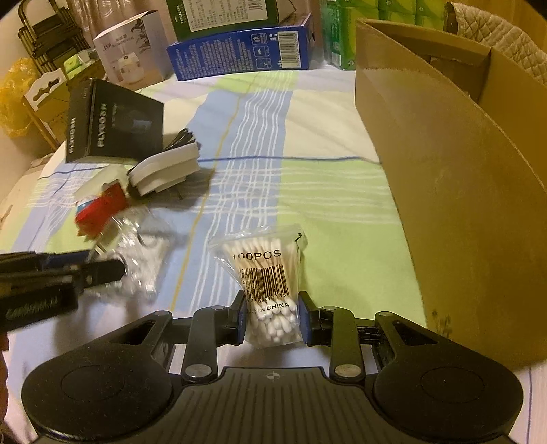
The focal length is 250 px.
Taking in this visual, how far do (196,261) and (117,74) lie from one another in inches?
21.70

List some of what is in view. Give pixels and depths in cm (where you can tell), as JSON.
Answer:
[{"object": "white appliance box", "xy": [133, 48], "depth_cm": 38.5}, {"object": "blue box", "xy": [239, 51], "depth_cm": 38.3}, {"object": "open cardboard box", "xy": [462, 191], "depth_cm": 10.0}, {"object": "checked bedsheet", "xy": [325, 191], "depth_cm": 22.9}, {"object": "black rack", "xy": [51, 38]}]

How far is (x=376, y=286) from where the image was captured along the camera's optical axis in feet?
0.571

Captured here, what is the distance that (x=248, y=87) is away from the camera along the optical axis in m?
0.372

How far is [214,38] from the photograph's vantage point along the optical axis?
14.20 inches

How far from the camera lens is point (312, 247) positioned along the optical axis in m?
0.200

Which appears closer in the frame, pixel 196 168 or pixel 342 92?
pixel 196 168

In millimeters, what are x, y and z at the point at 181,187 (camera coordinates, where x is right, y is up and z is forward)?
(-98, 53, 259)

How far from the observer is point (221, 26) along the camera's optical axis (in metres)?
0.341

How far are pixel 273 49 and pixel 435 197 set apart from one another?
407mm

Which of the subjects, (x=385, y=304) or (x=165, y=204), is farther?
(x=165, y=204)

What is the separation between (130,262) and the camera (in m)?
0.203

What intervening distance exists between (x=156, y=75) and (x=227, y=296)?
1.810 ft

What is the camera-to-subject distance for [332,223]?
21.0cm

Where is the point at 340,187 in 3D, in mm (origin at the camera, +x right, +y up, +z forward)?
(63, 46, 230)

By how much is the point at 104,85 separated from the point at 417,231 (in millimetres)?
301

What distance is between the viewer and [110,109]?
191mm

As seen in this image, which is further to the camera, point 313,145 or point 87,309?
point 313,145
